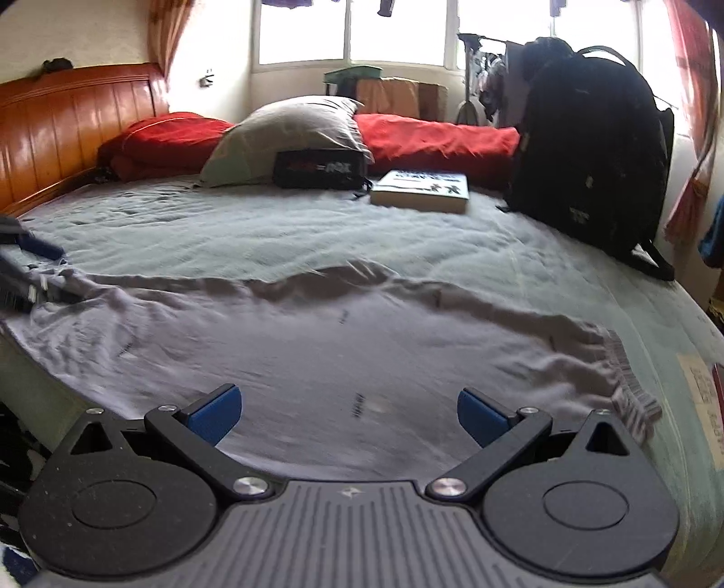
**Question:** Next, the distance between the surface at [324, 350] and the surface at [312, 369]. (in cm)
**Answer:** 2.1 centimetres

**Question:** Give me the depth of the surface at [211, 305]. (in cm)
**Answer:** 28.9 centimetres

**Question:** Distance of the surface at [413, 447] from the lens? (in cm)
**Answer:** 18.3 centimetres

**Question:** I want to know how far the surface at [413, 447] is from the surface at [325, 168]. (in cm)
**Answer:** 64.9 centimetres

**Question:** depth from camera for the surface at [325, 168]
(in cm)
**Answer:** 69.1 centimetres

**Question:** How much distance separates the camera from the surface at [570, 217]? (in cm)
**Answer:** 54.5 centimetres

**Question:** Q: distance between the surface at [570, 217] and the surface at [211, 305]? (in cm)
**Answer:** 64.1 centimetres

